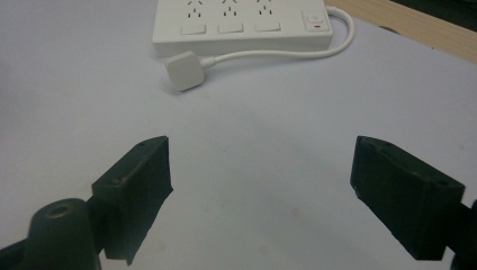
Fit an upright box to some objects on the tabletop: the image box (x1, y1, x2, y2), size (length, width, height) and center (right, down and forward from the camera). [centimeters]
1. white power plug: [165, 51, 205, 91], [3.6, 2.3, 3.6], [-5.7, -6.5, 26.7] cm

